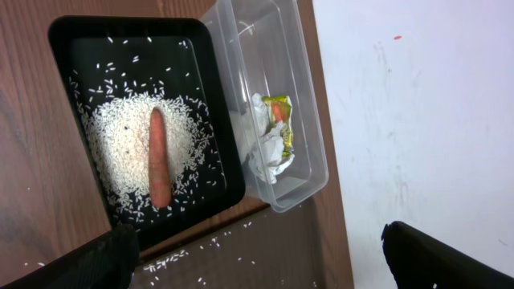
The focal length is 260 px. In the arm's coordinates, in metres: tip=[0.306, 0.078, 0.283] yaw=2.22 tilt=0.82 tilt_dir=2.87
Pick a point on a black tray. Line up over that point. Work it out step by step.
Black tray: at (88, 38)
Spot straight below the gripper: (103, 171)
Error right in the image ≈ -0.017 m
Error up in the image ≈ 0.157 m
Image right, in the arm's axes = (cos(yaw), sin(yaw)) = (cos(2.22), sin(2.22)) = (-0.605, 0.797)
Image up, in the arm's axes = (-sin(yaw), cos(yaw)) = (-0.797, -0.605)
Move = error right × image right + error up × image up = -0.017 × (-0.605, 0.797) + 0.157 × (-0.797, -0.605) = (-0.115, -0.109) m
New position = tip + move = (0.306, 0.078) + (-0.115, -0.109) = (0.191, -0.031) m
Length of the move = √((-0.115)² + (-0.109)²) = 0.158 m
Lined up before the move (within 0.02 m)? 0.158 ≥ 0.02, so no
